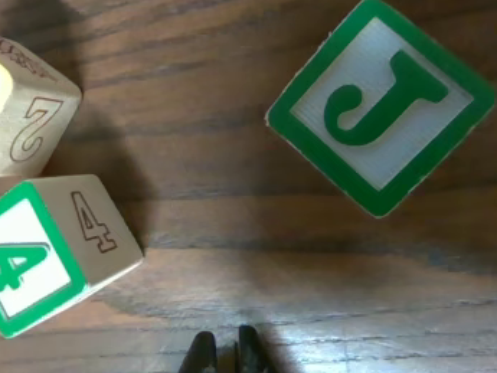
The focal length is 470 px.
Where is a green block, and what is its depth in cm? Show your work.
Position in the image: (382, 102)
Endpoints: (323, 172), (435, 44)
Apparent span = √((435 − 323)² + (172 − 44)²) = 170 px
Real span ≈ 2.9 cm
Depth = focal length × real span / apparent span = 470 × 2.9 / 170 = 8.0 cm
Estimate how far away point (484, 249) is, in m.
0.110
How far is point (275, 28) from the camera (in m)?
0.120
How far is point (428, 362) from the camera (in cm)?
11.5
